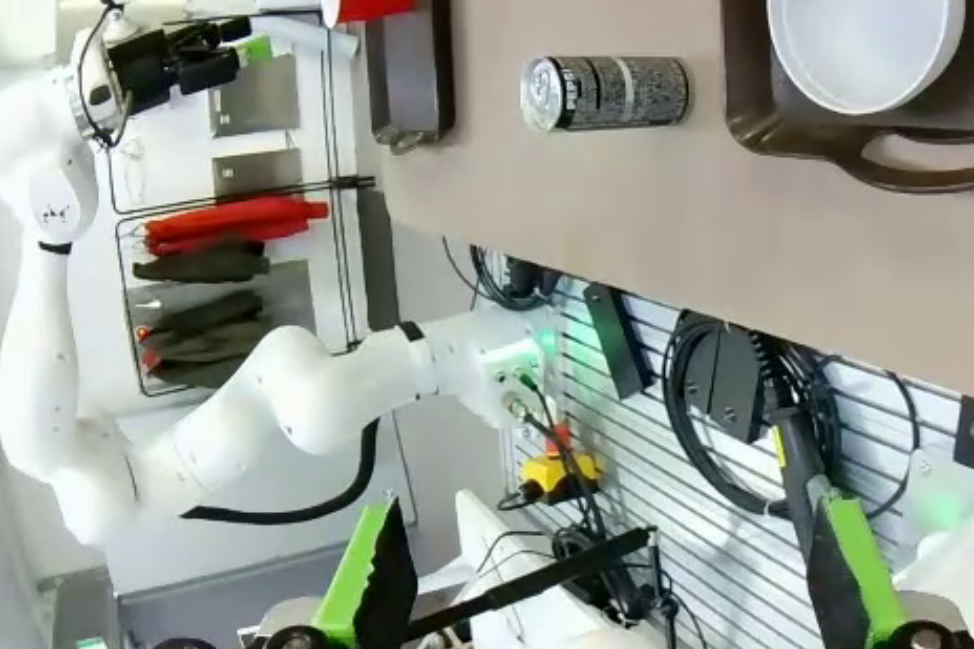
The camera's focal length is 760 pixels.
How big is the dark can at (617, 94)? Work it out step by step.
Physical span: about 12.0 cm
Endpoints: (521, 94), (689, 94)
Apparent span = 689 - 521 = 168 px
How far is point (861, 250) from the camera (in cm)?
43.5
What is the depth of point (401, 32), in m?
0.958
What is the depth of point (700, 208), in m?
0.550
